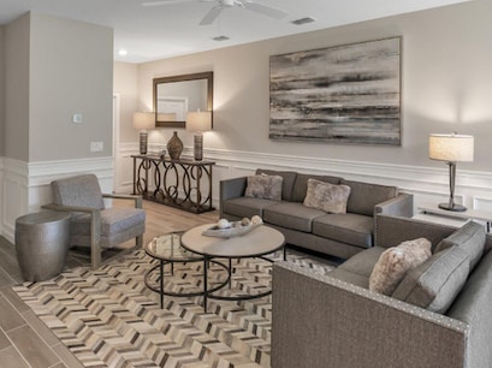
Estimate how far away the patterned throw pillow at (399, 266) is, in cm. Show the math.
Edge pixels: (370, 290), (424, 238)
True size ≈ 37.6 cm
Apparent size = √((424 − 370)² + (290 − 238)²) = 75 px
Focal length ≈ 370 px
Distance from the camera = focal length × true size ÷ apparent size = 370 × 37.6 ÷ 75 = 185.5 cm
